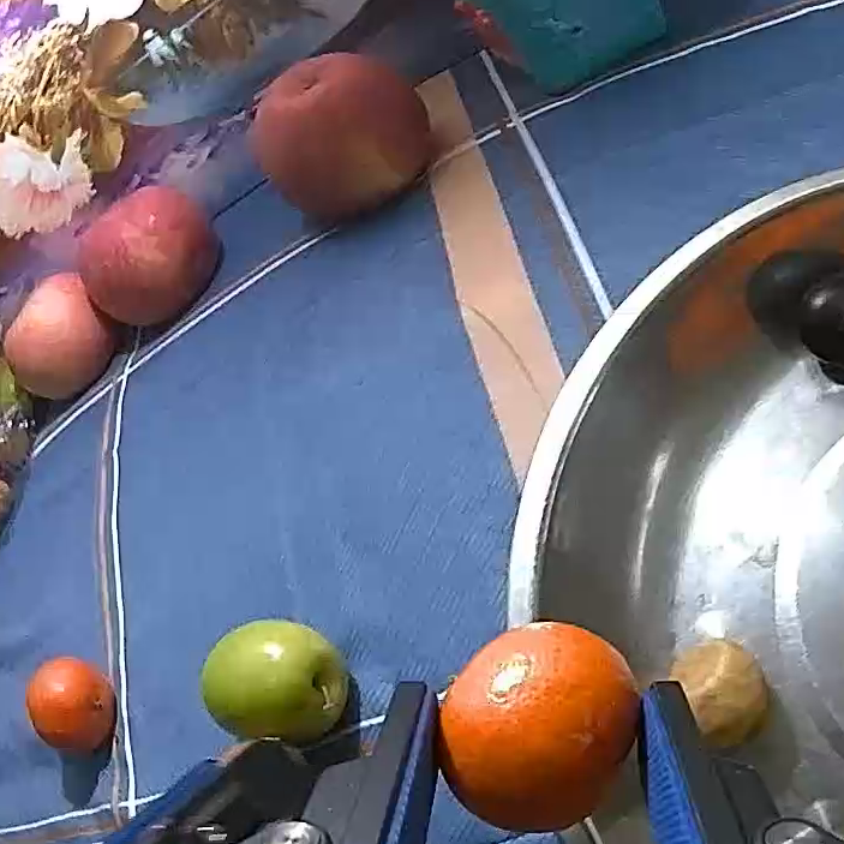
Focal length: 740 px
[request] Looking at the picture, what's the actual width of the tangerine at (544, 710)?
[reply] That'd be about 3.0 cm.
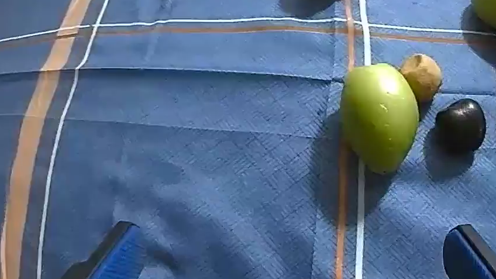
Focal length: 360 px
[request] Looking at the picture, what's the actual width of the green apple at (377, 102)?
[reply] That'd be about 3.7 cm.
